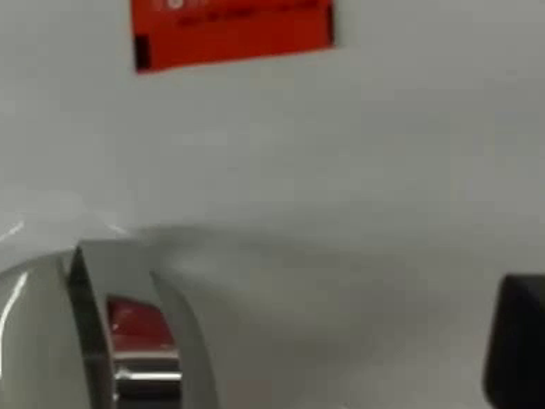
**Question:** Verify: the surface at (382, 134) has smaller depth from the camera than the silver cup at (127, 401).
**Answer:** no

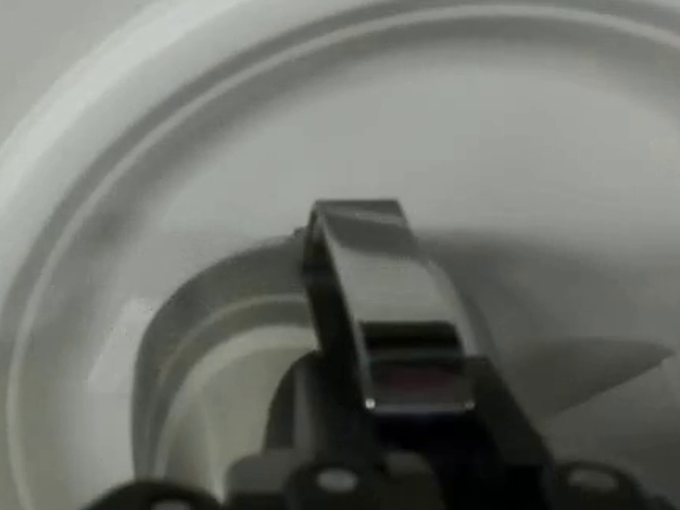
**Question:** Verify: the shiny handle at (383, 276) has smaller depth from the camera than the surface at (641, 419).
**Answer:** yes

